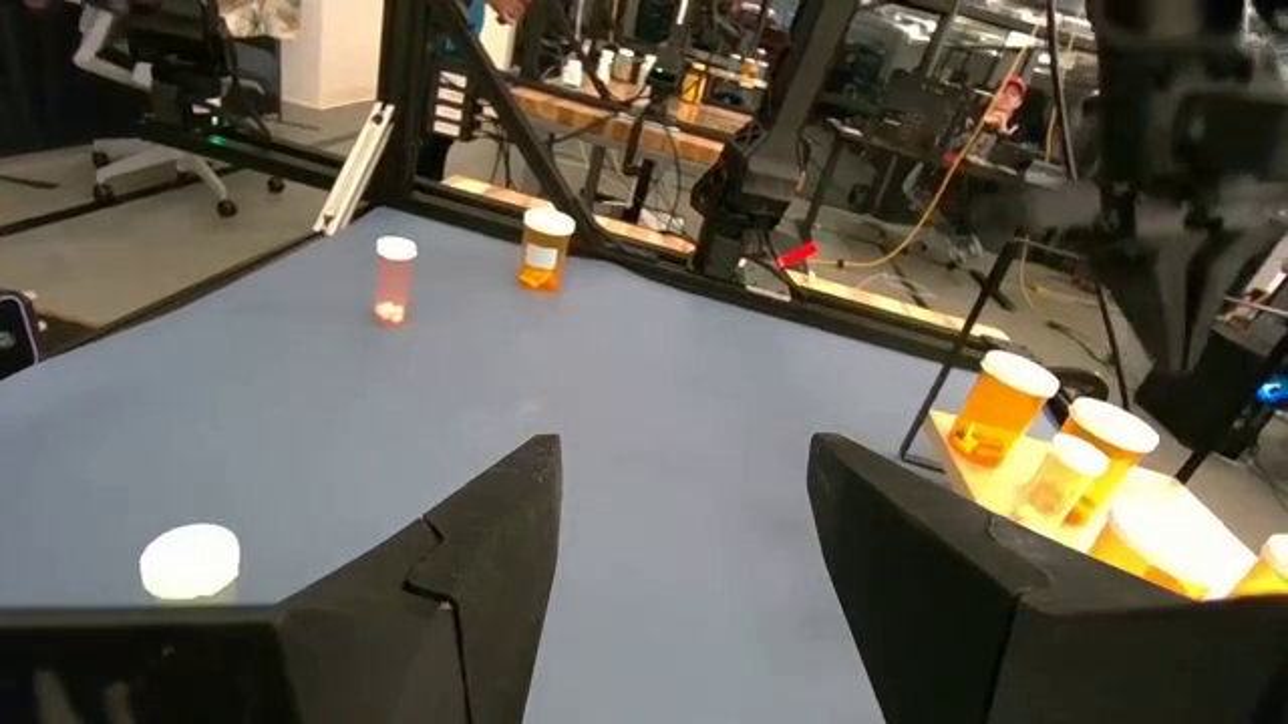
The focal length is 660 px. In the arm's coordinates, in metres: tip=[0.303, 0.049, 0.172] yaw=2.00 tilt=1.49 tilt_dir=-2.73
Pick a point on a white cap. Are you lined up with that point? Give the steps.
White cap: pixel (190, 562)
Going straight down, the gripper lands: below the image
Offset right in the image ~ -0.129 m
Offset up in the image ~ 0.068 m
Image right, in the arm's axes = (cos(yaw), sin(yaw)) = (cos(2.00), sin(2.00)) = (-0.416, 0.909)
Image up, in the arm's axes = (-sin(yaw), cos(yaw)) = (-0.909, -0.416)
Move = offset right * image right + offset up * image up = -0.129 * (-0.416, 0.909) + 0.068 * (-0.909, -0.416) = (-0.008, -0.146) m
New position = tip + move = (0.303, 0.049) + (-0.008, -0.146) = (0.295, -0.097) m
Distance to move = sqrt((-0.008)**2 + (-0.146)**2) = 0.146 m
Lined up (within 0.02 m)? 0.146 >= 0.02, so no
